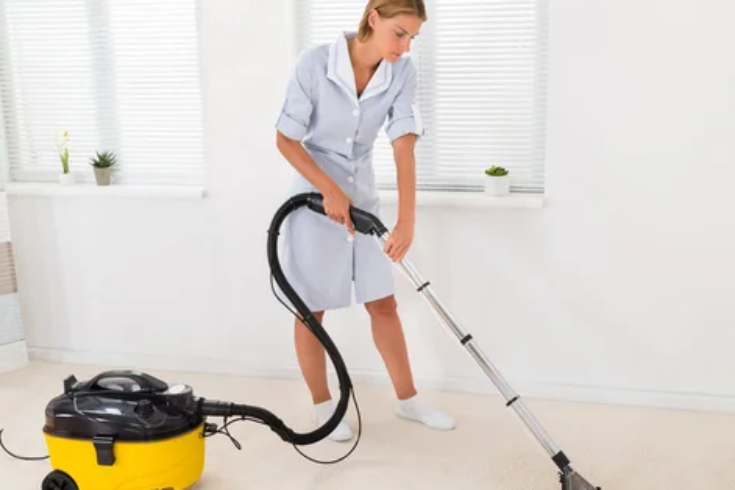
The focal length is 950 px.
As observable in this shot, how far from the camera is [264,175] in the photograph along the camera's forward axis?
311cm

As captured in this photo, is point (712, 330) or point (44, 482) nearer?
point (44, 482)

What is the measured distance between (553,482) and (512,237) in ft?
2.68

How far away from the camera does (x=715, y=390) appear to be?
9.42ft

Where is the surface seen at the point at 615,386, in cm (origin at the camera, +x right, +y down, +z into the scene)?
(78, 44, 295)

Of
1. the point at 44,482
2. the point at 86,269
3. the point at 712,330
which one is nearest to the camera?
the point at 44,482

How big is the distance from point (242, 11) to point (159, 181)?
2.20 ft

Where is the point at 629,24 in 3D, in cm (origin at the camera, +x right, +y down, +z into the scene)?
(75, -63, 272)

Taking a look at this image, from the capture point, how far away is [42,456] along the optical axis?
2673 millimetres

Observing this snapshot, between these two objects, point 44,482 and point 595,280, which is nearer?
point 44,482

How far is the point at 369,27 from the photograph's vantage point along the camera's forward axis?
246 cm

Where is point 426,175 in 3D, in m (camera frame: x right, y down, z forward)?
(0.19, -0.22, 3.05)

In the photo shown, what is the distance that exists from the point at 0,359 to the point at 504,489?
6.08ft

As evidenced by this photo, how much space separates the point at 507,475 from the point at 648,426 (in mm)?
543

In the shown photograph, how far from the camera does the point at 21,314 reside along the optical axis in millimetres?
3351

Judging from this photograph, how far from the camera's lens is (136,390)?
2.29 m

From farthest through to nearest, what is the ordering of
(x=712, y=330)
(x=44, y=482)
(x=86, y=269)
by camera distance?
(x=86, y=269) > (x=712, y=330) > (x=44, y=482)

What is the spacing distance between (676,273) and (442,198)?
0.74m

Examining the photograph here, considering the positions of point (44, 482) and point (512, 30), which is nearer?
point (44, 482)

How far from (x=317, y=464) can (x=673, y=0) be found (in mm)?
1629

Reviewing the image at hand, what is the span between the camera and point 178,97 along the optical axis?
3189mm

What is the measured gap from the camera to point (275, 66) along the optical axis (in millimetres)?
3020

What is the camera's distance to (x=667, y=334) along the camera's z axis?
2875mm
